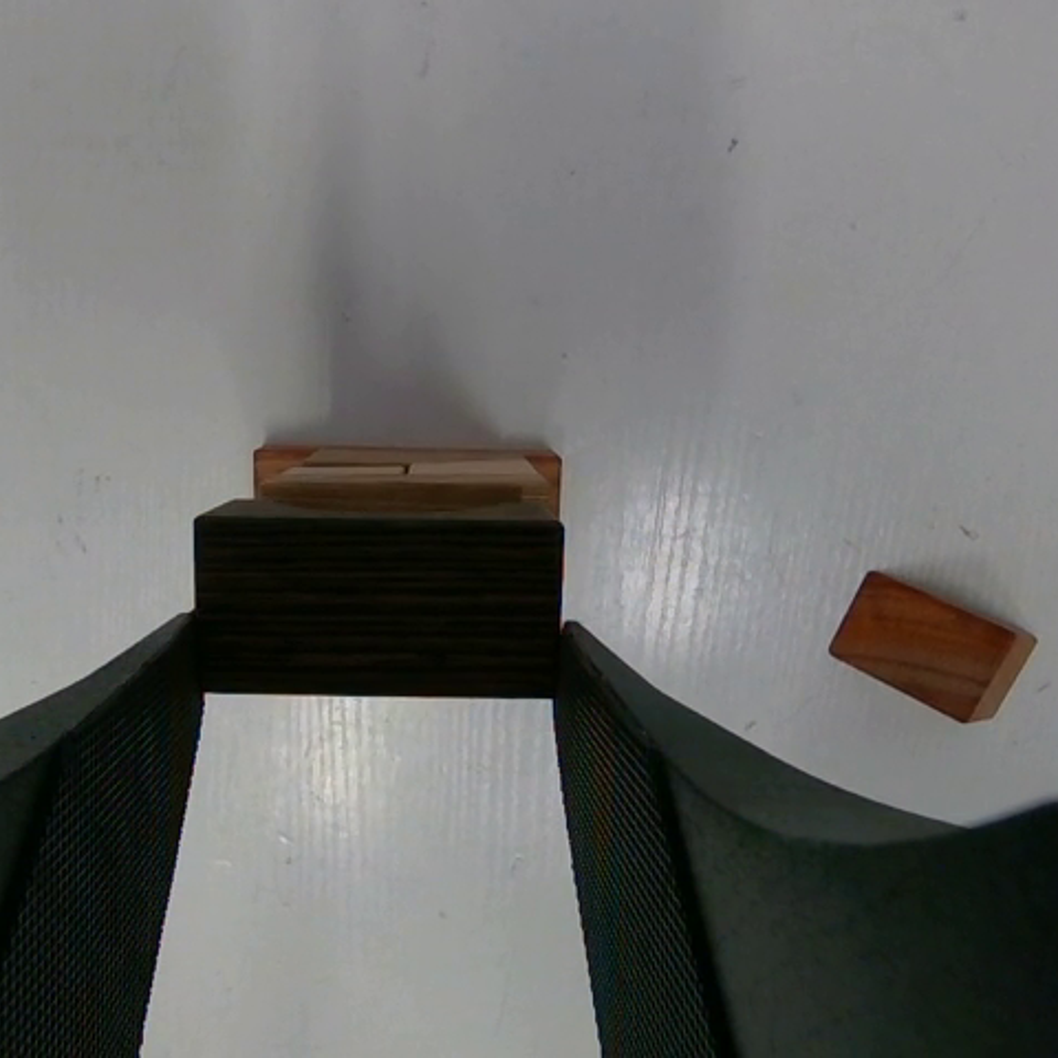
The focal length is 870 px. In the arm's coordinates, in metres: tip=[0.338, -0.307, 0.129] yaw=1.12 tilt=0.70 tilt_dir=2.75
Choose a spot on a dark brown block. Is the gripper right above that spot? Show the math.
Dark brown block: at (378, 600)
Where the gripper would land: (379, 636)
Offset right in the image ≈ 0.000 m
Offset up in the image ≈ 0.009 m
Image right, in the arm's axes = (cos(yaw), sin(yaw)) = (cos(1.12), sin(1.12)) = (0.436, 0.900)
Image up, in the arm's axes = (-sin(yaw), cos(yaw)) = (-0.900, 0.436)
Move = offset right · image right + offset up · image up = 0.000 · (0.436, 0.900) + 0.009 · (-0.900, 0.436) = (-0.008, 0.004) m
Target = tip + move = (0.338, -0.307) + (-0.008, 0.004) = (0.330, -0.303) m
Distance to move = √((-0.008)² + 0.004²) = 0.009 m
Lined up (within 0.02 m)? 0.009 < 0.02, so yes
